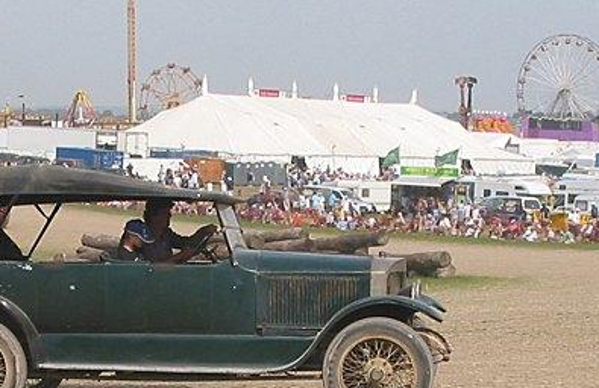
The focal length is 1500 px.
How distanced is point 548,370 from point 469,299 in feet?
32.9

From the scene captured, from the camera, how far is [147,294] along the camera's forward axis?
1060 centimetres

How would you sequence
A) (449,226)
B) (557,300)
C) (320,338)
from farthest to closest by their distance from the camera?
1. (449,226)
2. (557,300)
3. (320,338)

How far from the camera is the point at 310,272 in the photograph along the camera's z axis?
10600 mm

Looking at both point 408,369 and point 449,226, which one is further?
point 449,226

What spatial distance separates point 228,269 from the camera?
1060 centimetres

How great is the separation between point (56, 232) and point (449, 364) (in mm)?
9939

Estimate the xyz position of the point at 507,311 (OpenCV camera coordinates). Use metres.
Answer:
(3.05, 1.73, 21.91)

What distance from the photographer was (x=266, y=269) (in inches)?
417

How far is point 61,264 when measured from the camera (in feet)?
35.1

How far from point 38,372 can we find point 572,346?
7.99 meters

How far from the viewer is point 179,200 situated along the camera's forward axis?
10877 mm

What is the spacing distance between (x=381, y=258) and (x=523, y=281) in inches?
742

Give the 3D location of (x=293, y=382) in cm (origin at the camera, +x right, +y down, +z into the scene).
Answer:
(-5, 166, 1314)

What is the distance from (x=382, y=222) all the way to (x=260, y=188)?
525 inches

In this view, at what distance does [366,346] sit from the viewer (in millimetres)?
10508

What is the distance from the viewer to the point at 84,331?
1063 cm

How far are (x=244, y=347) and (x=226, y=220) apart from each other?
0.95m

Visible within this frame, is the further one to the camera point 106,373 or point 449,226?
point 449,226

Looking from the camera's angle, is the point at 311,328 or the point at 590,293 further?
the point at 590,293

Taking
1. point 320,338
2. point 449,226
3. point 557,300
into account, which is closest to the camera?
point 320,338

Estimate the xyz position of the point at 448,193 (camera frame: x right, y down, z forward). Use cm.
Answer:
(551, -3, 5538)

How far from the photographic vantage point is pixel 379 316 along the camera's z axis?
10.7 m
